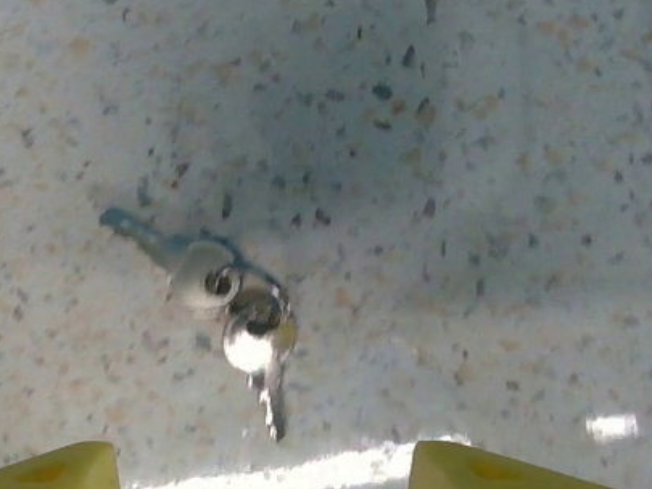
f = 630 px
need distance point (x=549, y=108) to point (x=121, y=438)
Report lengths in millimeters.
Close to 106 millimeters.
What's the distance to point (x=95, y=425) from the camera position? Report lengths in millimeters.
About 131 millimeters from the camera.
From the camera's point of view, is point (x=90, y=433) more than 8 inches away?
no
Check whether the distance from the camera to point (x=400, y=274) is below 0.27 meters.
yes
